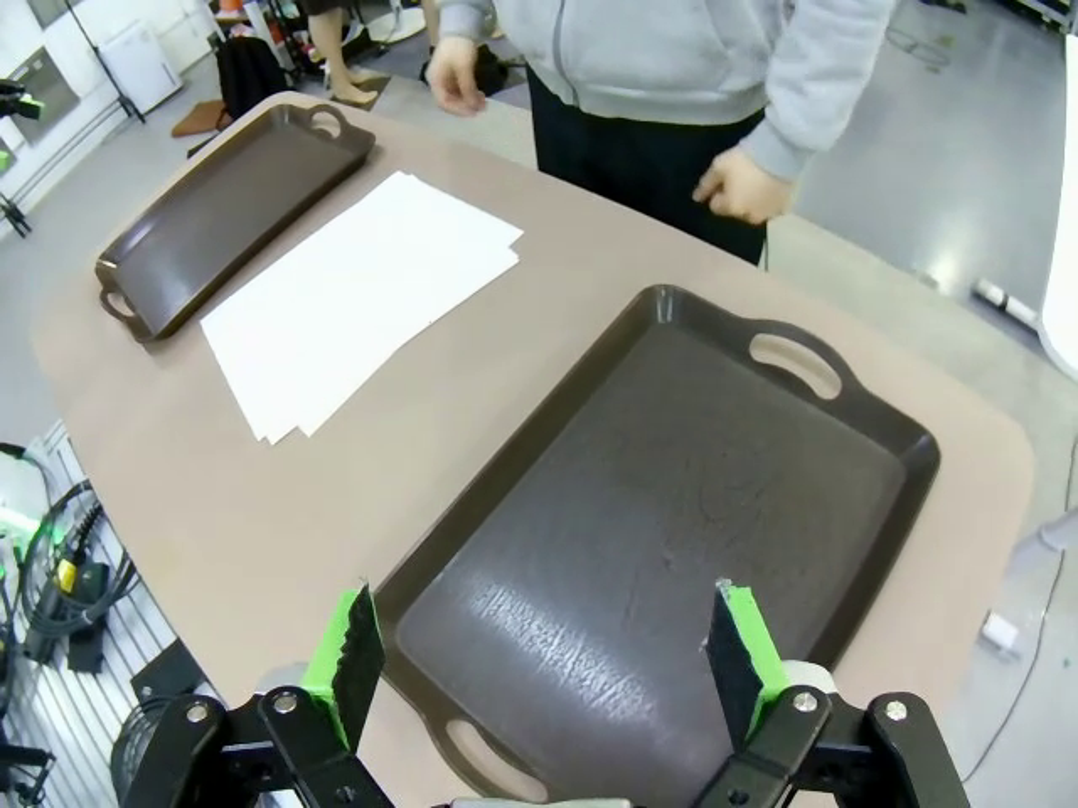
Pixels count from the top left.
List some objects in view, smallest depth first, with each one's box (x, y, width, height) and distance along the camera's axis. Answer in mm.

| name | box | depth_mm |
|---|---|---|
| brown serving tray | [376, 286, 564, 522] | 416 |
| white paper sheet | [202, 173, 320, 270] | 586 |
| brown serving tray | [96, 104, 280, 238] | 708 |
| black backpack | [216, 37, 72, 84] | 2407 |

